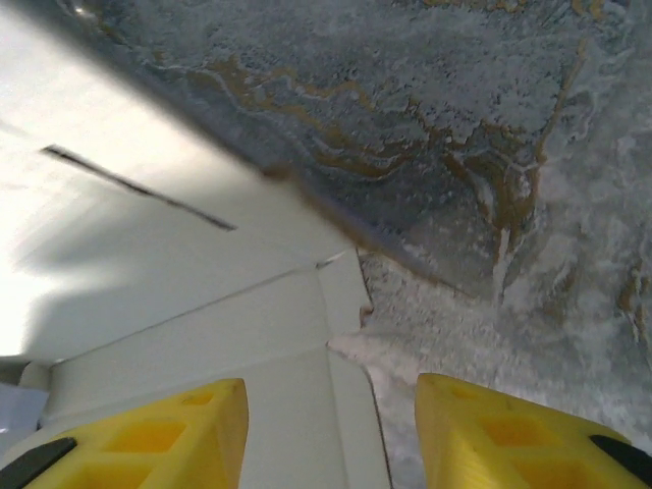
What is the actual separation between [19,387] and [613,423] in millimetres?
263

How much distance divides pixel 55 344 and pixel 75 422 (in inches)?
1.98

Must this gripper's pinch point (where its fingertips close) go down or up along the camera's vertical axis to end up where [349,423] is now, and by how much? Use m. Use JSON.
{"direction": "down", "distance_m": 0.030}

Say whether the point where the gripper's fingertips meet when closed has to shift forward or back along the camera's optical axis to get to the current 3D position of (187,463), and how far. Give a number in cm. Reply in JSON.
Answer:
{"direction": "back", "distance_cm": 3.4}

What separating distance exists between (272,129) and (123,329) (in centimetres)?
11.8

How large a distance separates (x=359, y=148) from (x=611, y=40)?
69 millimetres

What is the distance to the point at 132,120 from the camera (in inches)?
2.80

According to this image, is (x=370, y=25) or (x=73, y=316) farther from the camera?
(x=73, y=316)

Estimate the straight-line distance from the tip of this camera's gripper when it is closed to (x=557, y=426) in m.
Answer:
0.05

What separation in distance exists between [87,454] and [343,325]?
0.314 ft

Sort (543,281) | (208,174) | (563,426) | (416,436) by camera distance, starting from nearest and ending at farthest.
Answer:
(563,426), (208,174), (543,281), (416,436)

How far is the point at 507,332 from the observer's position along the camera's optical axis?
118 mm

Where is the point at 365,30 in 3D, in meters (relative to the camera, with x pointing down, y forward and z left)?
(-0.065, 0.119, -0.011)

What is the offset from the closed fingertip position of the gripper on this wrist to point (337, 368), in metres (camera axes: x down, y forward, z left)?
(0.011, 0.055, -0.003)

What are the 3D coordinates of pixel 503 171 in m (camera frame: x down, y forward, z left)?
(-0.020, 0.109, -0.048)

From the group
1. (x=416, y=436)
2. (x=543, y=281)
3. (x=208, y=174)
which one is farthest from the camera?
(x=416, y=436)

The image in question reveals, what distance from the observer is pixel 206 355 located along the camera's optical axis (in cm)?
17.2

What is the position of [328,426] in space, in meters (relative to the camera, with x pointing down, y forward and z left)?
(0.068, 0.148, 0.000)

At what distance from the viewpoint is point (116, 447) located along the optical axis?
65mm

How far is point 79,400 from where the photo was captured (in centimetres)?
21.2

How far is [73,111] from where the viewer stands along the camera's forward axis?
0.07 metres

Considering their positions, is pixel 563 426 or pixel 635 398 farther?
pixel 635 398

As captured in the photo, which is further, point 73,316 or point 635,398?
point 73,316

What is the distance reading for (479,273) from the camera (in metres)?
0.12

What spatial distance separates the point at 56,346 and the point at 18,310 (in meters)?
0.06

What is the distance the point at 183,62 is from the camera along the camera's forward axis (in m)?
0.16

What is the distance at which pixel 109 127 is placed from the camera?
0.07 m
